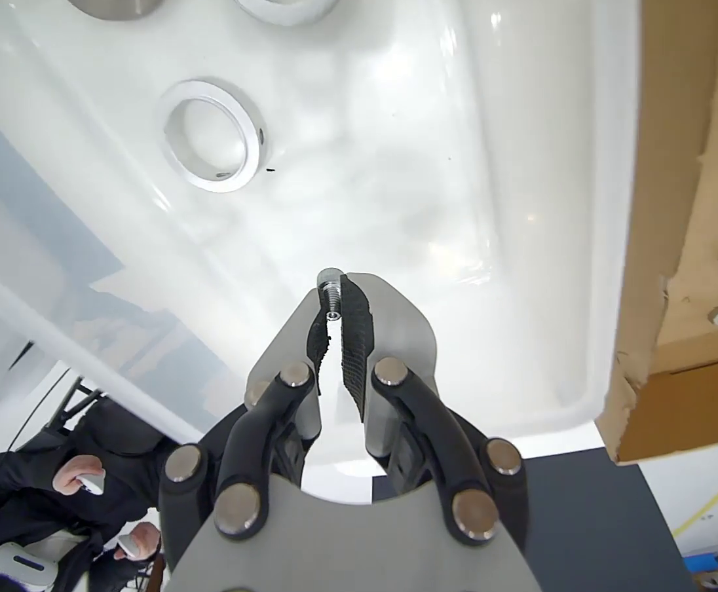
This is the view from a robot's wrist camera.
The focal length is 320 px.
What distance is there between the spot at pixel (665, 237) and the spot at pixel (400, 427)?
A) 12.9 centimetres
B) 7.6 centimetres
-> A
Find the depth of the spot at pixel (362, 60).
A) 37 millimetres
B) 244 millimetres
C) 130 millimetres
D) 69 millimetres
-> C
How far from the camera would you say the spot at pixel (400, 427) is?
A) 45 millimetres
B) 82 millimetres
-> B
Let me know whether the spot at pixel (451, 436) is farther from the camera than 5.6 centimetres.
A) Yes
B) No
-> A
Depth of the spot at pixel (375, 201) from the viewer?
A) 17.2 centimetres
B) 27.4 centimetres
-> A
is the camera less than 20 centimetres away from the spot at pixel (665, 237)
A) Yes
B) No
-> A
